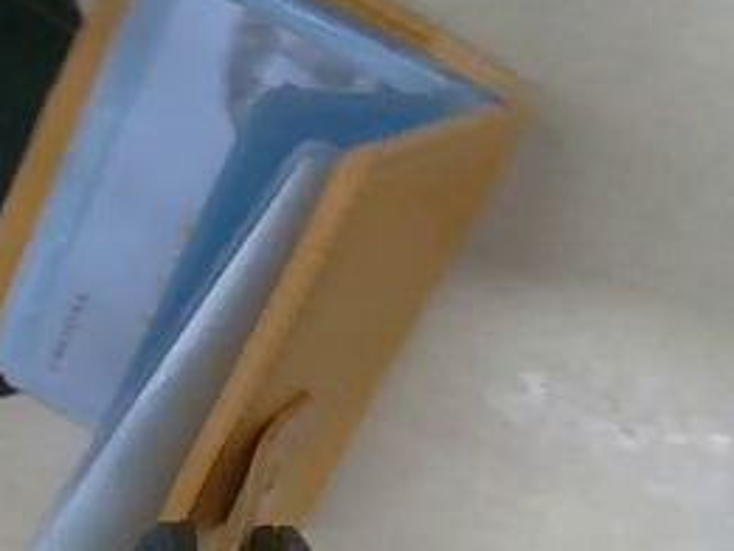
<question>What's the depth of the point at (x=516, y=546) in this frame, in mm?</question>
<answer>Roughly 242 mm.</answer>
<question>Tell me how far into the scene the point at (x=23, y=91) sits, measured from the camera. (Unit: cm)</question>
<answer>That's 23.7 cm.</answer>
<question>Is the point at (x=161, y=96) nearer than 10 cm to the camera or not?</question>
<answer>no</answer>
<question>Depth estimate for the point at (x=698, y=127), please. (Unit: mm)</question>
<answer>217 mm from the camera.</answer>
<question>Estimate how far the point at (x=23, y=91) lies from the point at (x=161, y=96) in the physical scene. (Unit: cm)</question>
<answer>Estimated: 3.4 cm.</answer>
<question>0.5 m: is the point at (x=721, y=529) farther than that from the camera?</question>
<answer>no</answer>
